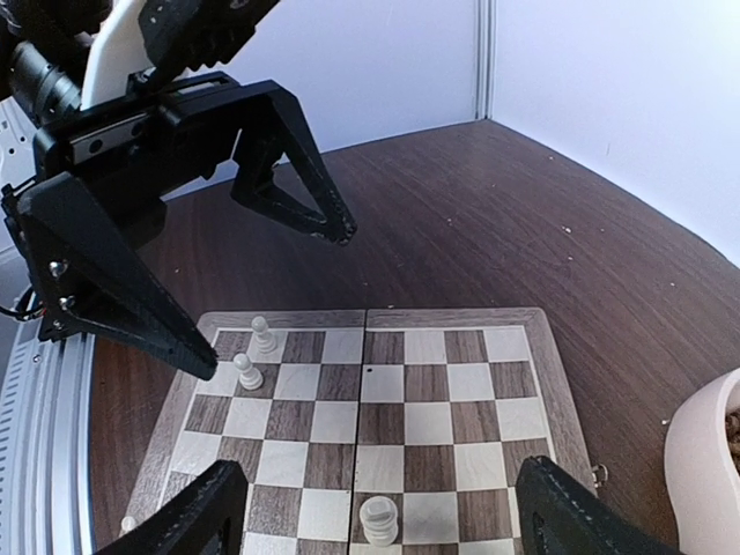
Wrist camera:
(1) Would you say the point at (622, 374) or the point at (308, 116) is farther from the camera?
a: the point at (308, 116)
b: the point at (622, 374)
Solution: a: the point at (308, 116)
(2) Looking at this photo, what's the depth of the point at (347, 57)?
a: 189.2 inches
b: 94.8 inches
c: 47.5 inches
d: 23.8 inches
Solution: d: 23.8 inches
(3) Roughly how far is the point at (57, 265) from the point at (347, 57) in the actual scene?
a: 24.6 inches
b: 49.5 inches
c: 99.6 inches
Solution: a: 24.6 inches
